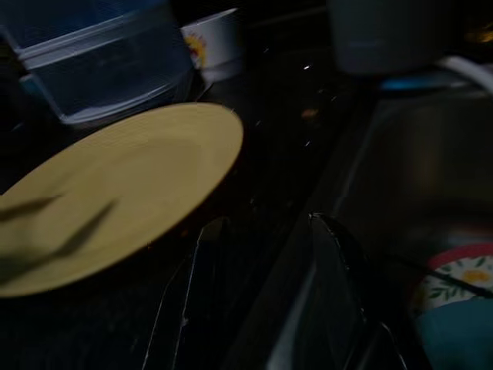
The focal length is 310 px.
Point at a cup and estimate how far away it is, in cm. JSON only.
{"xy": [212, 38], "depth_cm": 41.6}
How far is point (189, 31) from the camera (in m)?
0.421
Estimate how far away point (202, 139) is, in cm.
26.9
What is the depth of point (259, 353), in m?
0.136
